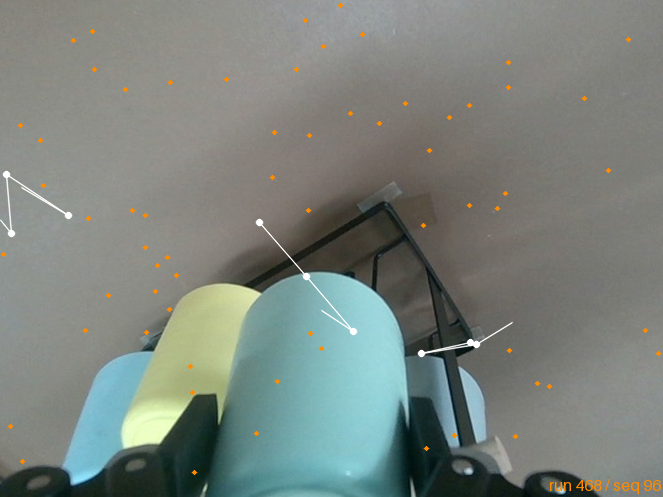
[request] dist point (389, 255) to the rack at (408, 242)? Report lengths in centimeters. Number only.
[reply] 1.7
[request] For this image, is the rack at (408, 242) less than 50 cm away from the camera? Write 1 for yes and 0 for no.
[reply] 1
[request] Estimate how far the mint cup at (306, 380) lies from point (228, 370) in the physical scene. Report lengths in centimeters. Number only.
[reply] 9.3
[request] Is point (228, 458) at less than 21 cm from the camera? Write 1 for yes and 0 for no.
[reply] 1
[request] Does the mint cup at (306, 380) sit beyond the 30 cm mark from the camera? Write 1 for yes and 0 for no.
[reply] 0
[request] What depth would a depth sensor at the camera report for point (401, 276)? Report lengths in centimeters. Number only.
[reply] 34.6
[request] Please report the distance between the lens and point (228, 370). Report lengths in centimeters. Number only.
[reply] 22.9
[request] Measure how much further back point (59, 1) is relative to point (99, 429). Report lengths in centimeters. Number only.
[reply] 3.9
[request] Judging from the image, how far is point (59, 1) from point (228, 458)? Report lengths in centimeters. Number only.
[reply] 29.7
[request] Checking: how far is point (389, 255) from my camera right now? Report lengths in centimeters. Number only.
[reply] 34.0
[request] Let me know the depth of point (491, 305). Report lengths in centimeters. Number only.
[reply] 35.3
